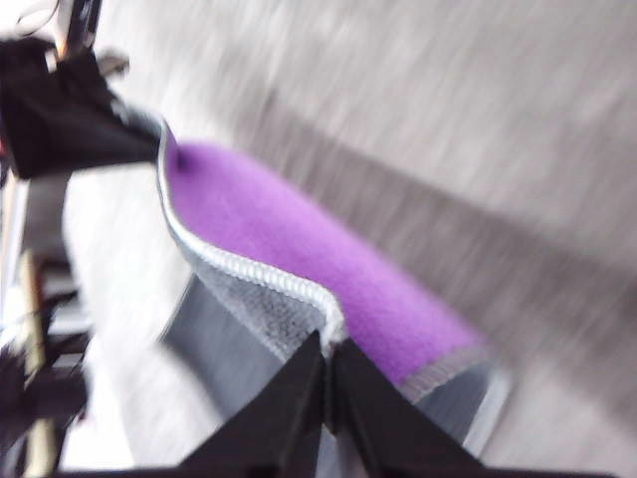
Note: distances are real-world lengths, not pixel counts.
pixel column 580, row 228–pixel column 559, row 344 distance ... 33 millimetres
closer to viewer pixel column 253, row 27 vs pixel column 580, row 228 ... pixel column 580, row 228
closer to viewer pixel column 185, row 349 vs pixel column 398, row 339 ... pixel column 398, row 339
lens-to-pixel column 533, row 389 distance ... 133 millimetres
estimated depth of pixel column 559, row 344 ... 129 millimetres
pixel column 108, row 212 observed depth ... 560 millimetres
